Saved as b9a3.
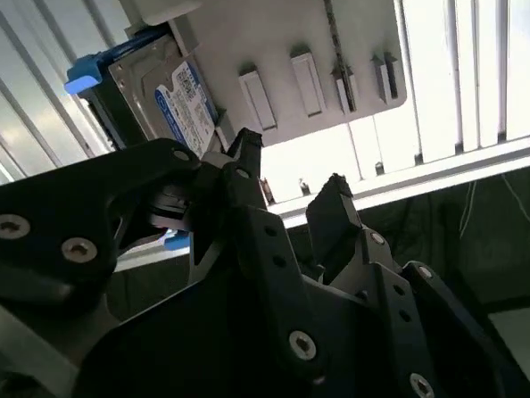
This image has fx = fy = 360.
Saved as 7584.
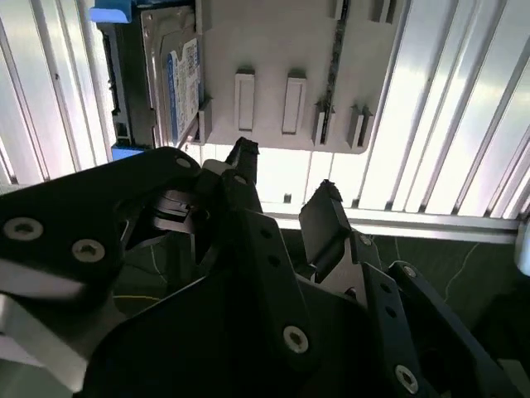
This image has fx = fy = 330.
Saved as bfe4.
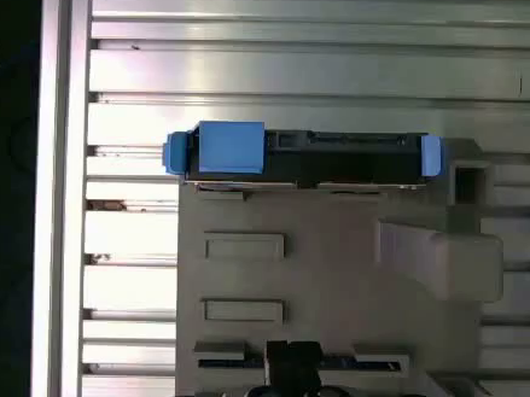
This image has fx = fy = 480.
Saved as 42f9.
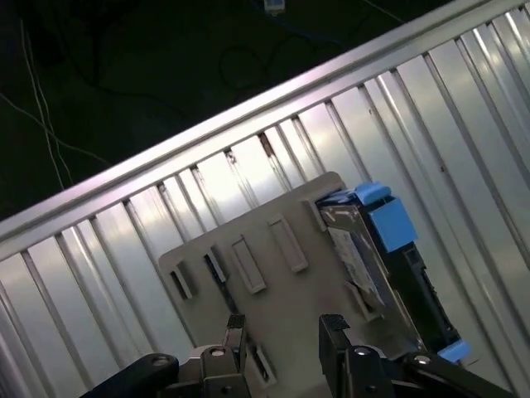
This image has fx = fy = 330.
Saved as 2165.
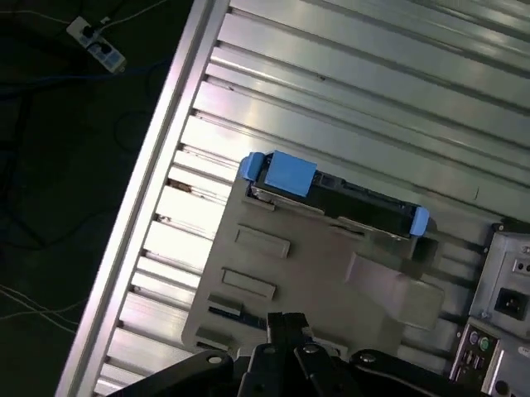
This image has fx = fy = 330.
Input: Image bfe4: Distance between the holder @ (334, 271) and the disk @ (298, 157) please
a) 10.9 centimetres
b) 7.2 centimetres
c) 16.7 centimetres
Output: c
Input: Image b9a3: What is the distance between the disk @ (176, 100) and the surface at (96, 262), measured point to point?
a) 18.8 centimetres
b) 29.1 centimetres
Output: a
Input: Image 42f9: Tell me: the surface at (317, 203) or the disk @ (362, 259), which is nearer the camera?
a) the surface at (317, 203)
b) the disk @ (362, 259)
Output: b
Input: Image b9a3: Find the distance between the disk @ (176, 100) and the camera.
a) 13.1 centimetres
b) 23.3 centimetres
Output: b
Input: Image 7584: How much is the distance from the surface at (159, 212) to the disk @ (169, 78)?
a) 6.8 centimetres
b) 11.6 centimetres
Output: b
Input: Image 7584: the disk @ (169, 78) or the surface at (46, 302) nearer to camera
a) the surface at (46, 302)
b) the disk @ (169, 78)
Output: a
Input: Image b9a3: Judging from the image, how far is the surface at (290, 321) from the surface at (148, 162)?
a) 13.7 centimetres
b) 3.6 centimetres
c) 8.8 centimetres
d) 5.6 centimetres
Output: d
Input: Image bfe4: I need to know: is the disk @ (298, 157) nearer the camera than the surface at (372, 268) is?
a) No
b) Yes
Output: b
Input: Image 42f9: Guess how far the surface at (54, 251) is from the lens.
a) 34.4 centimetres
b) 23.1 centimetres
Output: a
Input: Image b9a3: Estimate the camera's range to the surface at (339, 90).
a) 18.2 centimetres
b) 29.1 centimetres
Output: b
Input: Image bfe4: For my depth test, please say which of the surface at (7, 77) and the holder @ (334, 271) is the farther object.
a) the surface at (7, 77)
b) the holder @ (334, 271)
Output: a
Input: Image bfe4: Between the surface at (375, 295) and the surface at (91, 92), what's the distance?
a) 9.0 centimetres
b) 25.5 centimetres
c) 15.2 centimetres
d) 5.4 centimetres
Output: b
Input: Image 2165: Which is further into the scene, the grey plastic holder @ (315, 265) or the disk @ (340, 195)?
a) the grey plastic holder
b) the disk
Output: a
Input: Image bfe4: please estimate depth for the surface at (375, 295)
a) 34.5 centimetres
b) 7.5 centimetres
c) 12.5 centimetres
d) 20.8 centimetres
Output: a
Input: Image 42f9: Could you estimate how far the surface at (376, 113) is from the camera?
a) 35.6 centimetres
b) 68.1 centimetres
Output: a
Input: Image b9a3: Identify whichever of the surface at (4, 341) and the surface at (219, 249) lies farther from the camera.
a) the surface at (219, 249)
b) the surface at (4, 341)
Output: a
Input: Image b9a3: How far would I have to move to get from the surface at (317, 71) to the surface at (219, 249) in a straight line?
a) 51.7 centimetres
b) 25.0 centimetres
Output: b
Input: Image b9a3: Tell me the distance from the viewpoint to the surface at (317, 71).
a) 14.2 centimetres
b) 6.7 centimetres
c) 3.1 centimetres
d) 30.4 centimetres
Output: d
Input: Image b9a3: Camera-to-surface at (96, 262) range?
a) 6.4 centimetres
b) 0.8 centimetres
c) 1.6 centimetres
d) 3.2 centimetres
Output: a
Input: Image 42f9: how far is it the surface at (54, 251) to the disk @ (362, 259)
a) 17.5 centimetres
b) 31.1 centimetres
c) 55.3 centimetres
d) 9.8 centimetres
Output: b
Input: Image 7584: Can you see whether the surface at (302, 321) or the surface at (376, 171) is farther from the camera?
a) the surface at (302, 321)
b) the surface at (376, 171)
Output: b
